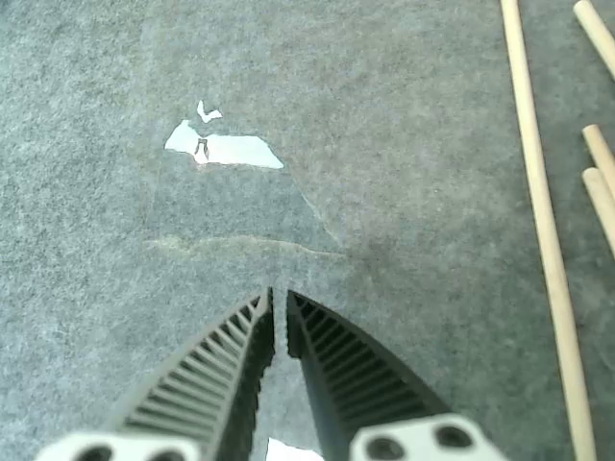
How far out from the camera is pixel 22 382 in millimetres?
195

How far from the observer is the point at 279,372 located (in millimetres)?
163

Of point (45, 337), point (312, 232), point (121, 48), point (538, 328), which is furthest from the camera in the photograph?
point (121, 48)

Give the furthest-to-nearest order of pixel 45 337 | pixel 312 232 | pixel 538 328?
1. pixel 45 337
2. pixel 312 232
3. pixel 538 328

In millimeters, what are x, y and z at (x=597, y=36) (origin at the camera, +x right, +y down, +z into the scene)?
(110, -73, 162)

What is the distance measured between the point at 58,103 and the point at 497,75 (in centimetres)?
21.6

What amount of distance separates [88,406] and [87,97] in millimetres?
152

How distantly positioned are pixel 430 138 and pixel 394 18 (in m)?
0.06

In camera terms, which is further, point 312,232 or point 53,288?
point 53,288

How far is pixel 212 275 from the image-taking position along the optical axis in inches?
7.18

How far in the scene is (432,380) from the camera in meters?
0.15

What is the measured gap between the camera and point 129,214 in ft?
0.66

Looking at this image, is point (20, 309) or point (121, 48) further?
point (121, 48)

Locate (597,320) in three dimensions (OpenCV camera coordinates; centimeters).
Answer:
(9.4, 2.9, 14.1)

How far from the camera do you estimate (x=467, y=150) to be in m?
0.17

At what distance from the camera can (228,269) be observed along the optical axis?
7.12 inches

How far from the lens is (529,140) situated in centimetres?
16.0

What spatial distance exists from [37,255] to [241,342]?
0.15m

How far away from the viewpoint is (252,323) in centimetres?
11.3

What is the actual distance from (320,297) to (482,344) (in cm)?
5.9

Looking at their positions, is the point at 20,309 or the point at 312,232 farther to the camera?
the point at 20,309

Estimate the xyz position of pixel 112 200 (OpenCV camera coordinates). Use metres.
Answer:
(-0.091, -0.015, 0.207)

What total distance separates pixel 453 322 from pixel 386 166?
6.4 cm
